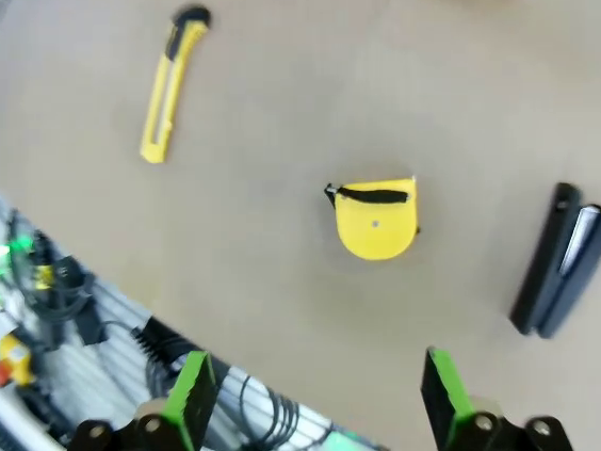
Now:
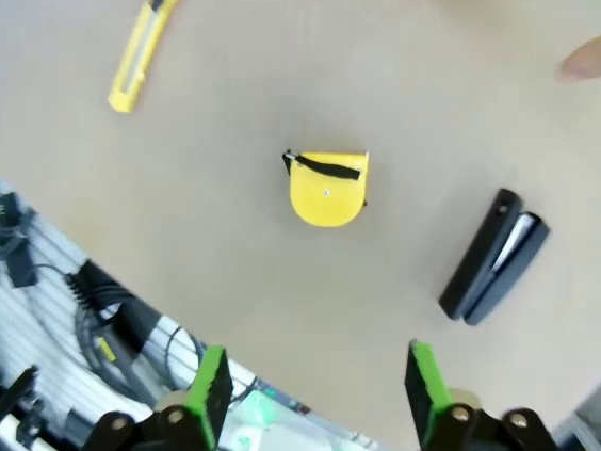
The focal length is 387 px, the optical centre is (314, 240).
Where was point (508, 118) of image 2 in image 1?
[550, 105]
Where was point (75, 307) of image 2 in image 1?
[145, 361]
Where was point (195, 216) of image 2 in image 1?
[242, 259]
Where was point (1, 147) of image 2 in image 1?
[50, 211]
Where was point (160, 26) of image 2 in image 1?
[179, 73]
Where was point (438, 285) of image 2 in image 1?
[506, 300]
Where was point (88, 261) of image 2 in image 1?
[152, 315]
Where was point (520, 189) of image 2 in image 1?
[578, 181]
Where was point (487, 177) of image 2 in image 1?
[540, 173]
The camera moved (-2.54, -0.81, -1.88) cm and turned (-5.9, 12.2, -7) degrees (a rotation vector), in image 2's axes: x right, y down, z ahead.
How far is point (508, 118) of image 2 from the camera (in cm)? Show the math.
Match in image 1: (550, 105)
Lens distortion: too large to triangulate
Estimated depth: about 29.5 cm
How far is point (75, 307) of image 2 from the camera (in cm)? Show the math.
Match in image 1: (145, 361)
Lens distortion: too large to triangulate
Estimated depth: about 51.1 cm
